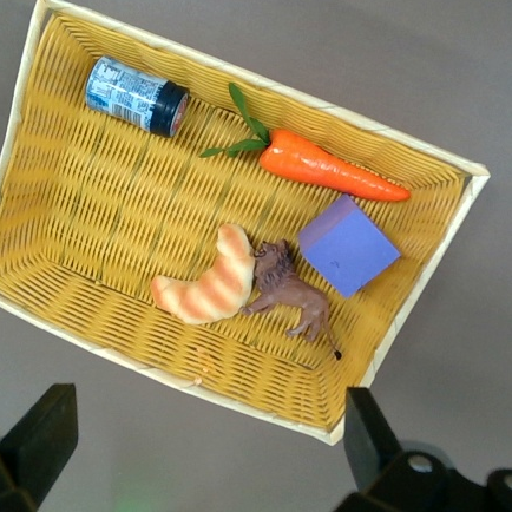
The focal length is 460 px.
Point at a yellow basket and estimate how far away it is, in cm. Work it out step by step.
Location: (19, 157)
Opposite edges: (150, 375), (266, 79)
Apparent size = sqrt((266 - 150)^2 + (375 - 79)^2) = 318 px
Real size: about 28.9 cm
Depth = focal length * real size / apparent size = 460 * 28.9 / 318 = 41.8 cm
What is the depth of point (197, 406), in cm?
51.5
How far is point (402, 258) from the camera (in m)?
0.415
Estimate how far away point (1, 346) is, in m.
0.519
